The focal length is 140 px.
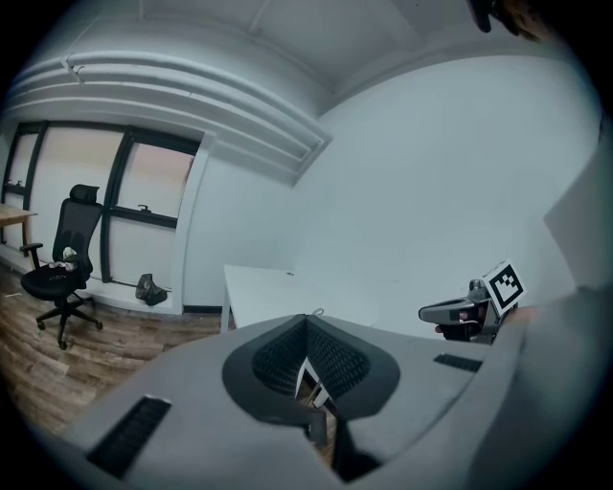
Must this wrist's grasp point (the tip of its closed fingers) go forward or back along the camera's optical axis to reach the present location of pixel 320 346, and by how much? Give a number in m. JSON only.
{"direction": "back", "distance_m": 0.021}

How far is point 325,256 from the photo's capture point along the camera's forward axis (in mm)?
1027

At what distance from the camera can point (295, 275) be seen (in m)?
1.186

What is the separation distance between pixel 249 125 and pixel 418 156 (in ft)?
4.828

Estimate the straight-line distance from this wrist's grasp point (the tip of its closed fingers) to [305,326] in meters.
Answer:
0.016

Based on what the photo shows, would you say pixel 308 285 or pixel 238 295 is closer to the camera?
pixel 238 295

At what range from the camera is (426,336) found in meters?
0.443

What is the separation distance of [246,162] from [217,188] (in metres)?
0.385

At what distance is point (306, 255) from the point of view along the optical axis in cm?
120.6

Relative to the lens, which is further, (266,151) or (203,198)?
(266,151)

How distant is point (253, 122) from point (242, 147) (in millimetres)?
267

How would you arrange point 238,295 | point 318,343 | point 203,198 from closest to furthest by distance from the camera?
point 318,343
point 238,295
point 203,198

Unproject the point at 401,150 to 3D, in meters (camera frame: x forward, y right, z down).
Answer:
(0.657, 0.545, -0.536)

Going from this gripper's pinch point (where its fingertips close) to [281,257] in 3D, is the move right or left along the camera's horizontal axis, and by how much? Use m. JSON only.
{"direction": "left", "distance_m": 0.282}

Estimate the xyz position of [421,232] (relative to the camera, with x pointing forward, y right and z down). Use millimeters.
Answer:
(553, 521, -54)

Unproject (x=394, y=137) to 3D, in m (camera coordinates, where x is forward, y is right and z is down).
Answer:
(0.696, 0.543, -0.663)

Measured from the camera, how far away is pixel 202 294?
4.224 ft

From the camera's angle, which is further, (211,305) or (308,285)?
(211,305)

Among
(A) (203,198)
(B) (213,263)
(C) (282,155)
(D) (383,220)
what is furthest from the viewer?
(C) (282,155)

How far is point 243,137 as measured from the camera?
1.195 metres

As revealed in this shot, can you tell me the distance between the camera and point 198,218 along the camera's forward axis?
1157mm

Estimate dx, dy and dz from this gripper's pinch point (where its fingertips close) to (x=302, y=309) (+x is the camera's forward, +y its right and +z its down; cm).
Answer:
(55.4, -2.8, 26.4)

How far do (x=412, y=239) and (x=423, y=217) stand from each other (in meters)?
0.115

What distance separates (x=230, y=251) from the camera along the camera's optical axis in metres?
1.380

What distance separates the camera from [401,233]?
0.630 meters

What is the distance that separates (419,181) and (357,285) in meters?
0.640

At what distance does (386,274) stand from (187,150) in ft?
6.625
